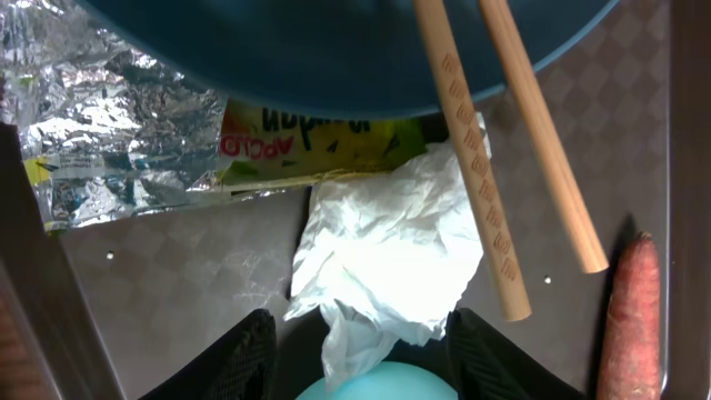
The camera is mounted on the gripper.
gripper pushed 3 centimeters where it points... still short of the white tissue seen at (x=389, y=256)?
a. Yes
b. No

a

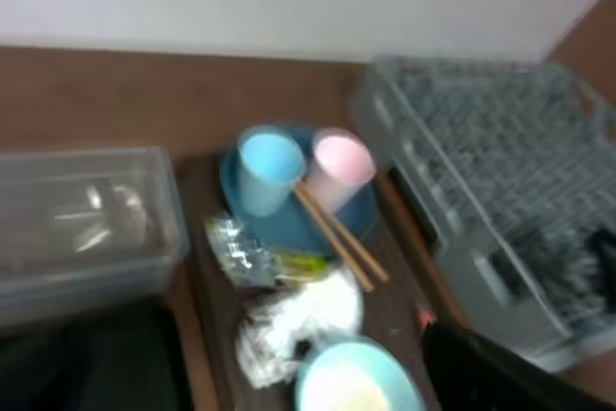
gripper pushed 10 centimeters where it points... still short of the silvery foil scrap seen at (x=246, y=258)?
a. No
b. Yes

b

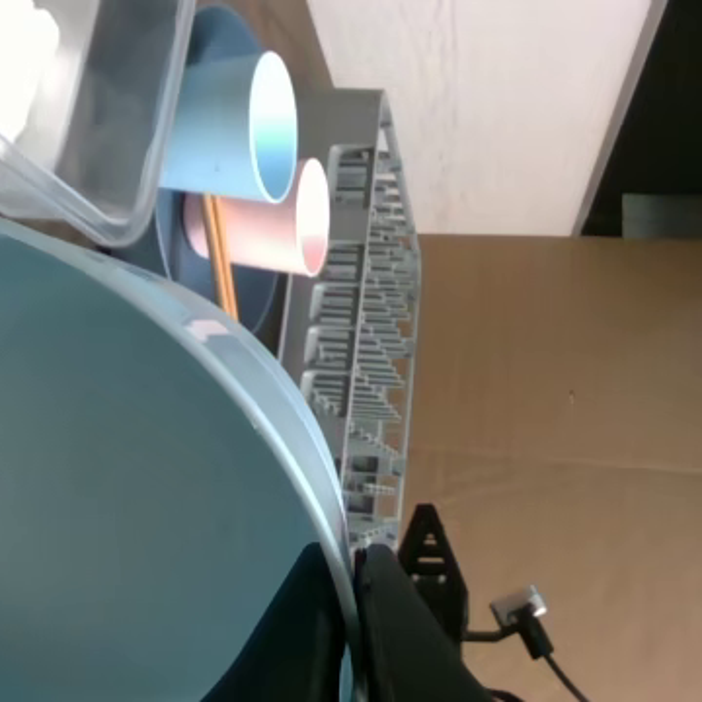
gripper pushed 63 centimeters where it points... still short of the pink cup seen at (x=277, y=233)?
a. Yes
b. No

b

